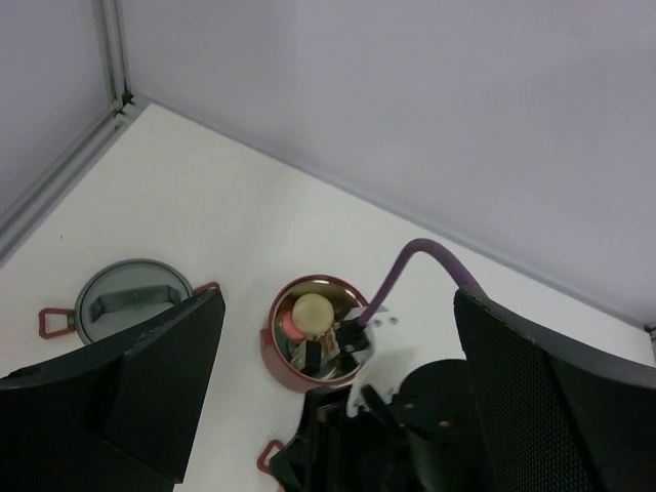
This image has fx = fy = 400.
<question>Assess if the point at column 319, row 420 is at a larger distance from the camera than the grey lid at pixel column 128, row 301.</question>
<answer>No</answer>
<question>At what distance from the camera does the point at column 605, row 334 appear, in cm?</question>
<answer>79.7</answer>
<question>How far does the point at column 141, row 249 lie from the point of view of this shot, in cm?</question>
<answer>57.6</answer>
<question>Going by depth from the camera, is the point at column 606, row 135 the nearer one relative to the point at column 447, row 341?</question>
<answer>Yes</answer>
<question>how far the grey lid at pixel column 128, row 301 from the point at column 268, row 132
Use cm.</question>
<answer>37.5</answer>
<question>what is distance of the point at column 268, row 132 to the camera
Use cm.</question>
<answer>71.2</answer>
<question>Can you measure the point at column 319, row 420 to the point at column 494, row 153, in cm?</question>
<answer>50.4</answer>
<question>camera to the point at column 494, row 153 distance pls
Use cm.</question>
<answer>61.9</answer>
